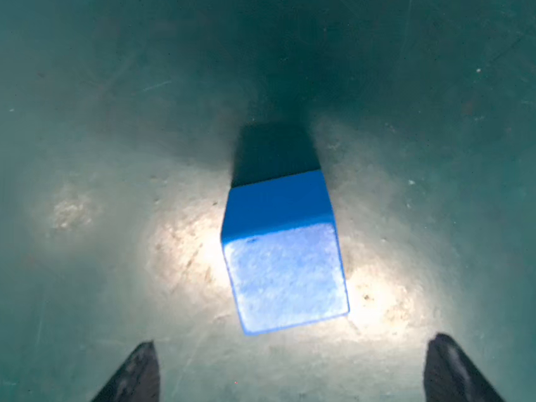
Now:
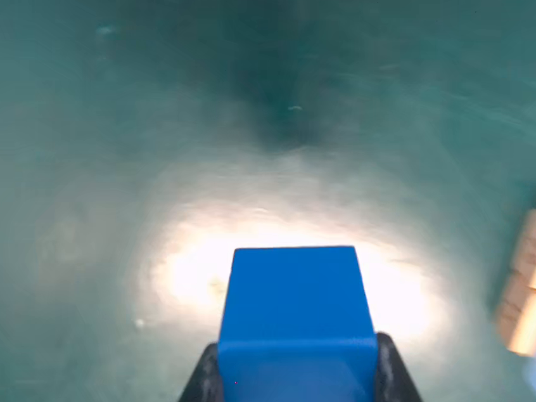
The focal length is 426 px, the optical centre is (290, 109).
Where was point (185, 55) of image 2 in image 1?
out of view
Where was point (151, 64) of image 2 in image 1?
out of view
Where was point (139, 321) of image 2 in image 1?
hidden
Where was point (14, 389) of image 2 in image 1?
[93, 353]
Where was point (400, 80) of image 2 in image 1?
out of view
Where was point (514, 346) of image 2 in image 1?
out of view
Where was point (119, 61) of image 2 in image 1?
out of view
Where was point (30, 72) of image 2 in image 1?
out of view
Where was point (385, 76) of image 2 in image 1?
out of view
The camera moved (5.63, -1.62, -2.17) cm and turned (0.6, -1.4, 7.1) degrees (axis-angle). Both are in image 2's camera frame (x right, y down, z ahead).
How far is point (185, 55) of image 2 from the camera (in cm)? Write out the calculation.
In image 1: out of view, so can't triangulate
Depth ~ 14.3 cm
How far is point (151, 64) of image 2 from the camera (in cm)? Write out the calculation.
In image 1: out of view, so can't triangulate
Depth ~ 14.3 cm
